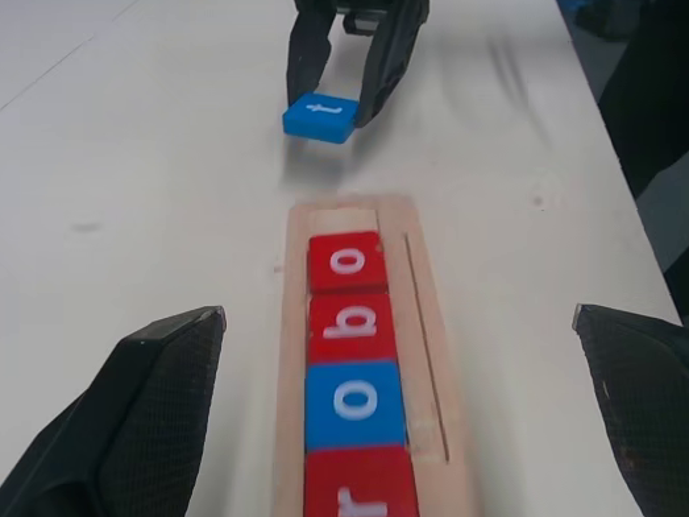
When point x=534, y=86 and point x=606, y=395 are compared by camera distance, the farther is point x=534, y=86.
Of the two, point x=336, y=176 and point x=340, y=446, the farther is point x=336, y=176.
Point x=604, y=401 is at a depth of 0.091 m.
From the camera's viewpoint, the closer of point x=181, y=508 and point x=401, y=503 is point x=181, y=508.
